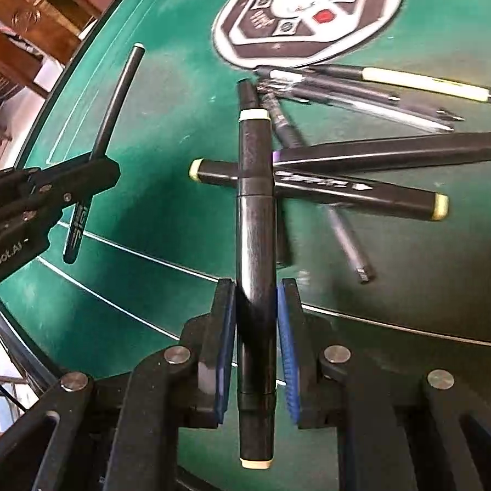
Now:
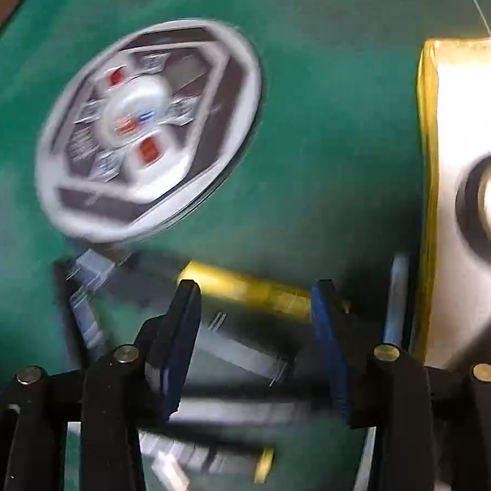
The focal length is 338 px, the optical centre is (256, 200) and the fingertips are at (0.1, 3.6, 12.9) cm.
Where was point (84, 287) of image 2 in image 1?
[272, 93]
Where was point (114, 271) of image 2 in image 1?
[302, 79]
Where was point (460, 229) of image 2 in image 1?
out of view
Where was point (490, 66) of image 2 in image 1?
out of view
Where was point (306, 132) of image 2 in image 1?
[440, 5]
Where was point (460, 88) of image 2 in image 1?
out of view
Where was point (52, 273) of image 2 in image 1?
[238, 91]
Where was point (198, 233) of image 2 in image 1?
[370, 55]
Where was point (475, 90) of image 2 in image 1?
out of view
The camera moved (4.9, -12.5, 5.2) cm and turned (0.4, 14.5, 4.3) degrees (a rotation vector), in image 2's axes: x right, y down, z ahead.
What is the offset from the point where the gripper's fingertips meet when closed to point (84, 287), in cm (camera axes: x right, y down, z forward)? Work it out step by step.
Same point in image 1: (272, 93)
Lens distortion: too large to triangulate
Estimated depth ≈ 17.6 cm
Right of the camera ≈ -10.2 cm
Down from the camera ≈ 5.1 cm
From the fingertips = (right, down, depth) − fingertips = (-10.2, 5.1, 17.6) − (0.1, 3.6, 12.9) = (-10.3, 1.5, 4.7) cm
If I closed now, would that point be between the fingertips? no
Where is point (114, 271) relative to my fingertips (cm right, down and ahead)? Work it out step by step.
Same point in image 1: (302, 79)
Lens distortion: too large to triangulate
Estimated depth ≈ 17.4 cm
Right of the camera ≈ -7.9 cm
Down from the camera ≈ 4.0 cm
From the fingertips = (right, down, depth) − fingertips = (-7.9, 4.0, 17.4) − (0.1, 3.6, 12.9) = (-8.0, 0.4, 4.5) cm
If I closed now, would that point be between the fingertips? no
